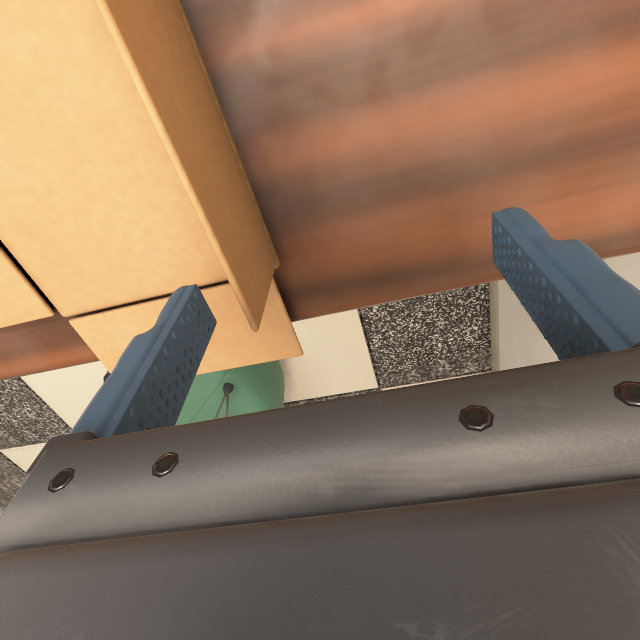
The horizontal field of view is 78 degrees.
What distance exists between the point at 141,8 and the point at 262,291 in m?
0.103

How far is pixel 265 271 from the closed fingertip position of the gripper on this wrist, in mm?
48

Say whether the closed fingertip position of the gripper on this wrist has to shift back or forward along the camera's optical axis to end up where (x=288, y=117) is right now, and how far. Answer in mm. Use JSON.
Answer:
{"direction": "forward", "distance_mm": 23}

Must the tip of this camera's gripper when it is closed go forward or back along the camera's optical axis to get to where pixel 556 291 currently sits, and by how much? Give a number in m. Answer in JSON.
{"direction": "back", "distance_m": 0.056}

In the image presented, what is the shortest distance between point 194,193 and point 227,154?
0.154 feet

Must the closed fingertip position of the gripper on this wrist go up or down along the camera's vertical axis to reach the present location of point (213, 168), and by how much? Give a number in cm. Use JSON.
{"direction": "up", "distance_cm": 3.9}

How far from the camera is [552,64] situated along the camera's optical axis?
159mm

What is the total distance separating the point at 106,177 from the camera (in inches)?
7.37

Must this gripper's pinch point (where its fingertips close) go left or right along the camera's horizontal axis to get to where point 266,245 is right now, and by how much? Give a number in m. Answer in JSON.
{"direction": "left", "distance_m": 0.034}

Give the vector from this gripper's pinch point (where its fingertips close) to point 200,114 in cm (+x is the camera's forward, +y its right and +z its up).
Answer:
(-0.5, -5.2, 5.8)

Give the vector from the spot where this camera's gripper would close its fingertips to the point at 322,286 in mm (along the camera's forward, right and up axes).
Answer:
(74, -6, 1)

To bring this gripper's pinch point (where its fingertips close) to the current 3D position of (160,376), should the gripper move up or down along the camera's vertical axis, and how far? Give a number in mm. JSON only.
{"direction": "down", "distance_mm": 35}

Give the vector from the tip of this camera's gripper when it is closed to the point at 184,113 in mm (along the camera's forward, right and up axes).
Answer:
(-18, -53, 51)

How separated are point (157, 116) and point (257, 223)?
76 mm

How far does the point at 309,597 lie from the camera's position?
0.044 meters

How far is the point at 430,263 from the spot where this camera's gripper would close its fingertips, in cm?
8.2

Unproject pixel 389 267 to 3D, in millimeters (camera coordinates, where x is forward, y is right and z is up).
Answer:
(217, 38, 29)

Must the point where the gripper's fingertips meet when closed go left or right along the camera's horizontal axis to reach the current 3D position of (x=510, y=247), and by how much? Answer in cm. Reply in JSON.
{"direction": "right", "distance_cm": 5.1}

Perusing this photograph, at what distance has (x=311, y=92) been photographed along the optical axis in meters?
0.168

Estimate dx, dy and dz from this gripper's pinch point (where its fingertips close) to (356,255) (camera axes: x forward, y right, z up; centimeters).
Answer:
(6.2, 1.2, 1.7)
